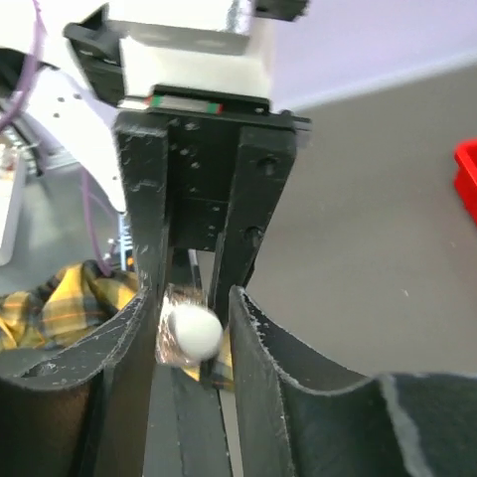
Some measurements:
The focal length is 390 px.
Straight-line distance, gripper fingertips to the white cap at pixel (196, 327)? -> ~0.023m
